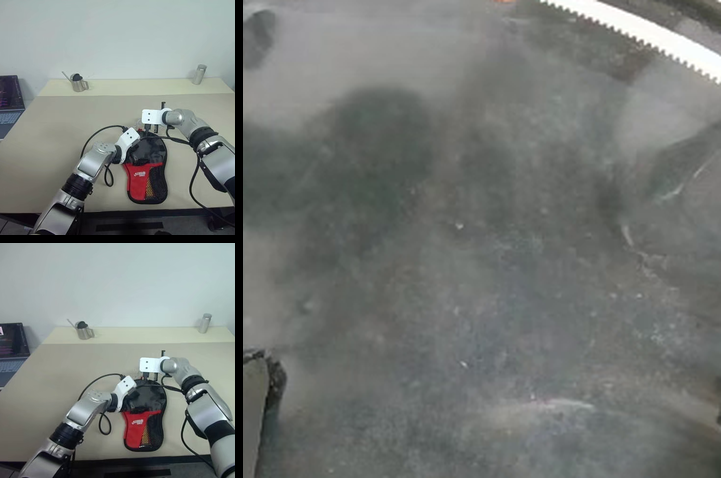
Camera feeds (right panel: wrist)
Say the depth of the case at (473, 237).
(A) 63 mm
(B) 124 mm
(B)
Say the depth of the surface at (337, 307).
(A) 186 mm
(B) 117 mm
(C) 297 mm
(B)
Say the depth of the surface at (388, 383).
(A) 110 mm
(B) 76 mm
(C) 52 mm
(A)
